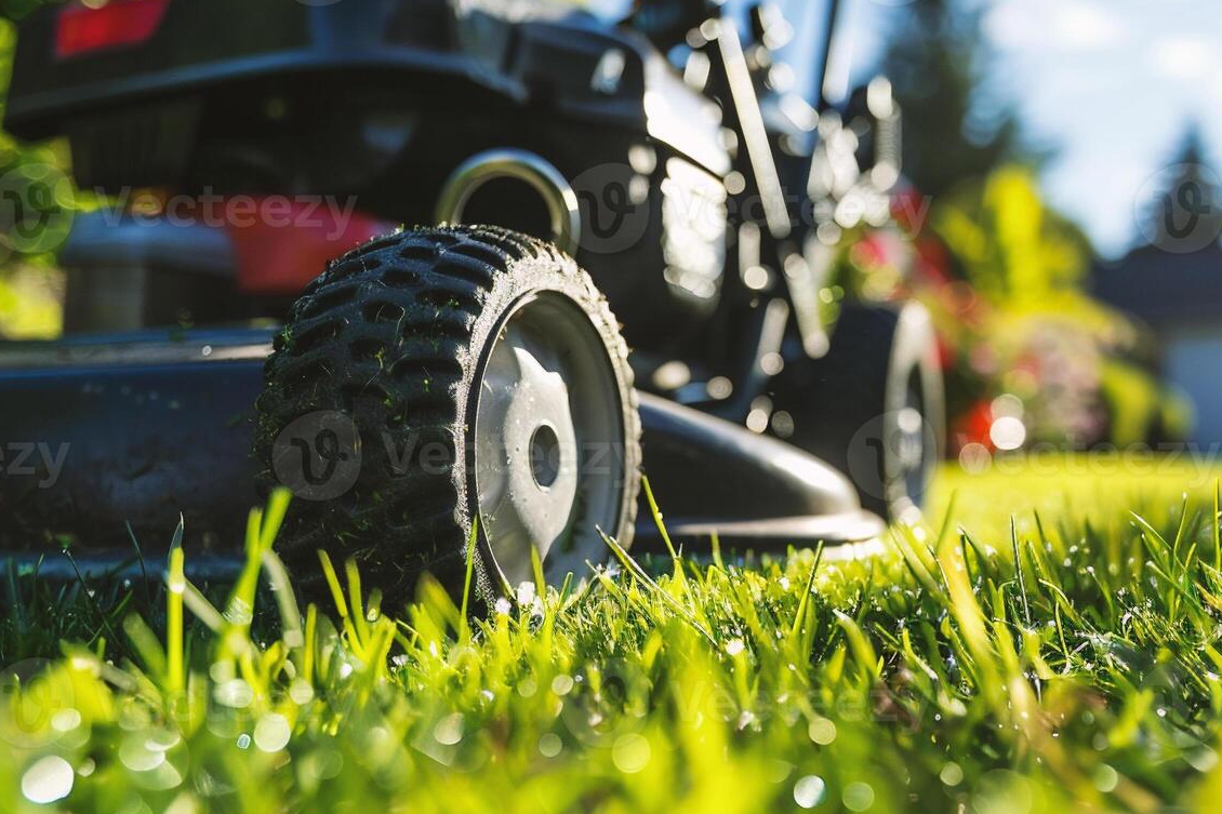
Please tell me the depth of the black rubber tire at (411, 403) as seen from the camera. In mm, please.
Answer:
approximately 725 mm
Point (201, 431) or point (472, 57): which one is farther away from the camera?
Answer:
point (472, 57)
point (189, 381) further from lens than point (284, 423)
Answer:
yes
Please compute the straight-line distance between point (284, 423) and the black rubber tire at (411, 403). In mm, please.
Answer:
approximately 56 mm
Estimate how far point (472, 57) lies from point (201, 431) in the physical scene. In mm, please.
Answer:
approximately 338 mm
